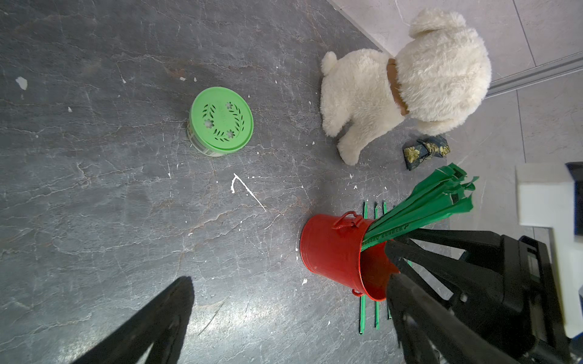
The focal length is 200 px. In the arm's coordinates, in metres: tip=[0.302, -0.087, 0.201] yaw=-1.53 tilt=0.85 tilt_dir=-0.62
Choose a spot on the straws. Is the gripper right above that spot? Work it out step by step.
Straws: at (419, 207)
Where the gripper would land: (202, 242)
Error right in the image ≈ 0.163 m
Error up in the image ≈ 0.037 m
Image right, in the arm's axes = (cos(yaw), sin(yaw)) = (cos(-1.53), sin(-1.53)) = (0.041, -0.999)
Image up, in the arm's axes = (-sin(yaw), cos(yaw)) = (0.999, 0.041)
Move = error right × image right + error up × image up = 0.163 × (0.041, -0.999) + 0.037 × (0.999, 0.041) = (0.044, -0.161) m
New position = tip + move = (0.302, -0.087) + (0.044, -0.161) = (0.346, -0.248) m
Length of the move = √(0.044² + (-0.161)²) = 0.167 m
Lined up (within 0.02 m)? 0.167 ≥ 0.02, so no
